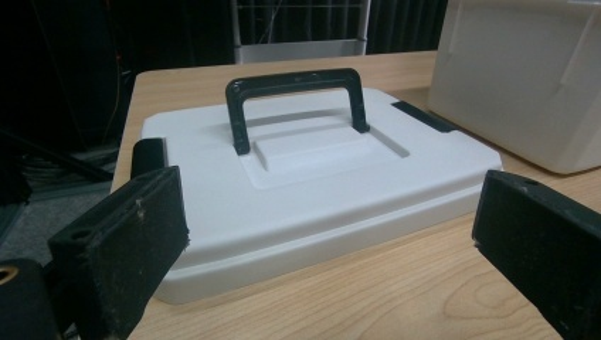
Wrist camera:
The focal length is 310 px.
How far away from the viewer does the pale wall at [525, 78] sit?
24.7 centimeters
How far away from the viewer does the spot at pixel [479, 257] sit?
17.1 centimeters
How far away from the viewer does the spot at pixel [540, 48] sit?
23.3 centimeters
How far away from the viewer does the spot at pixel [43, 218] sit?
119.1 centimeters
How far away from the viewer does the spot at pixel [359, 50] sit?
205.8 centimeters
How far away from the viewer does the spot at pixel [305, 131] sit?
24.1 centimeters
